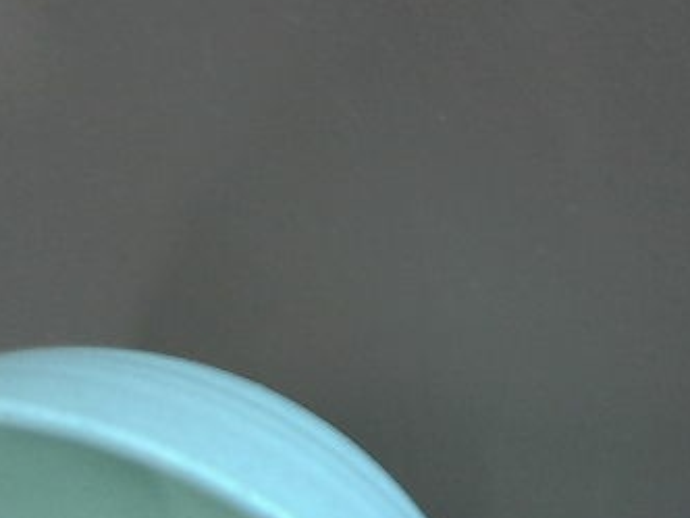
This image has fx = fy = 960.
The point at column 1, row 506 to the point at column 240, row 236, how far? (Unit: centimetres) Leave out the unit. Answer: 6.1
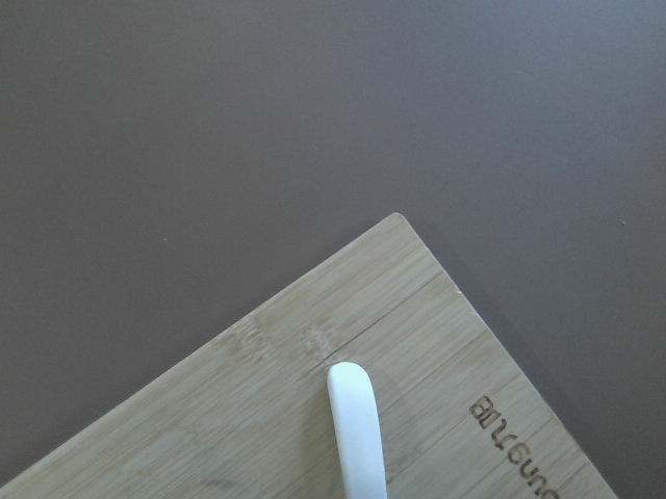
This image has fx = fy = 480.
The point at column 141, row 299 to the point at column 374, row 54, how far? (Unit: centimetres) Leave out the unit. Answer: 16.5
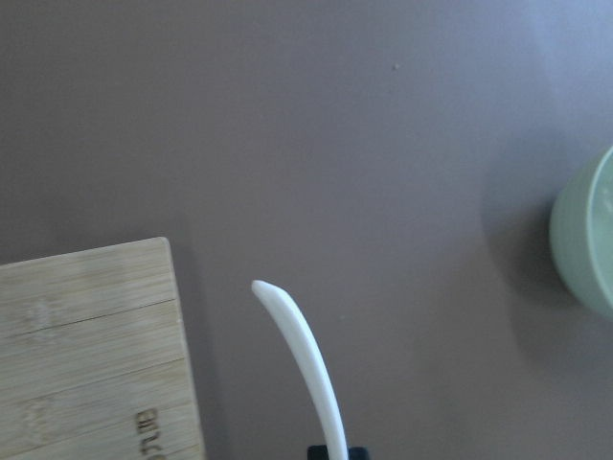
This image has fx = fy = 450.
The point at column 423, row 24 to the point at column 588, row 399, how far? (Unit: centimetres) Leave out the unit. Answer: 31.0
